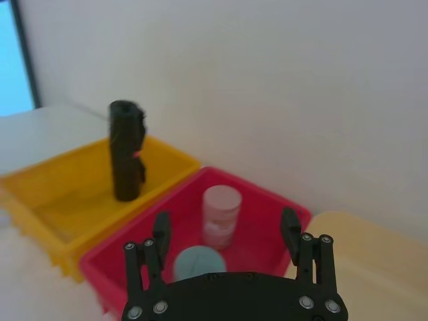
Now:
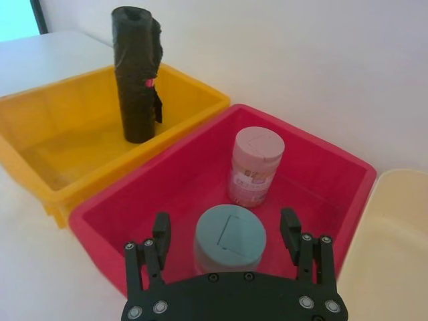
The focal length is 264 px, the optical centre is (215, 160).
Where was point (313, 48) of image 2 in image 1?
[262, 122]
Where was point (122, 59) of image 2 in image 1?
[115, 138]
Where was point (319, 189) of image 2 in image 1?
[275, 231]
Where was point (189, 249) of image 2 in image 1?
hidden
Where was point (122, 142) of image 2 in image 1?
[114, 201]
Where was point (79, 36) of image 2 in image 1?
[71, 109]
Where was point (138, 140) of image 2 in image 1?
[127, 198]
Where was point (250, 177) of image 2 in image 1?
[217, 225]
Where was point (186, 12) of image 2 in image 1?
[164, 94]
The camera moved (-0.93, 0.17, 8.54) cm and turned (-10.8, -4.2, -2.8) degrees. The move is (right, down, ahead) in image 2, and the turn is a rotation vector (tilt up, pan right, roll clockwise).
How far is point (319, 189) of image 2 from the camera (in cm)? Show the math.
In image 1: (275, 231)
Lens distortion: small
With the camera's turn undone = (275, 231) rotated by (10.8, 4.2, 2.8) degrees = (291, 184)
Shift in x = 291 − 319 = -28 px
Pixels from centre = 291 − 215 = 76 px
Depth = (focal length × move right − pixels from centre × move ahead) / shift = (264 × (-0.93) − 76 × 8.54) / (-28) = (-245.52 − 649.04) / (-28) = -894.56 / (-28) = 31.9 cm
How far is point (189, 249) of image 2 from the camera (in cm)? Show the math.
In image 1: hidden, so can't triangulate
Estimated depth ≈ 25.5 cm
